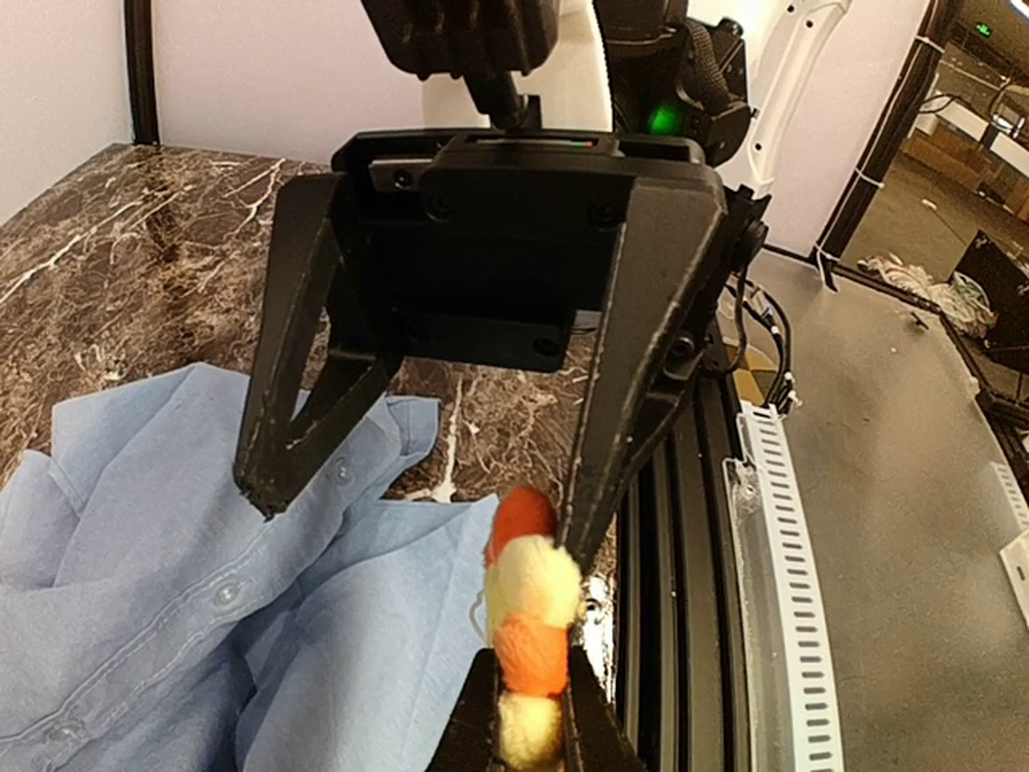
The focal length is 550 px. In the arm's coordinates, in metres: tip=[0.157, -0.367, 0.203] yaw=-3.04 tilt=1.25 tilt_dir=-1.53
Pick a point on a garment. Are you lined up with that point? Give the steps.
Garment: pixel (184, 634)
Spot straight below the gripper: (518, 676)
Offset right in the picture: about -0.106 m
Offset up in the picture: about 0.026 m
Picture right, in the arm's axes = (cos(yaw), sin(yaw)) = (cos(-3.04), sin(-3.04)) = (-0.995, -0.101)
Picture up, in the arm's axes = (-sin(yaw), cos(yaw)) = (0.101, -0.995)
Move = offset right * picture right + offset up * picture up = -0.106 * (-0.995, -0.101) + 0.026 * (0.101, -0.995) = (0.108, -0.015) m
Goal = tip + move = (0.157, -0.367) + (0.108, -0.015) = (0.265, -0.382) m
Length of the move = sqrt(0.108^2 + (-0.015)^2) = 0.109 m
Lined up (within 0.02 m)? 0.109 >= 0.02, so no
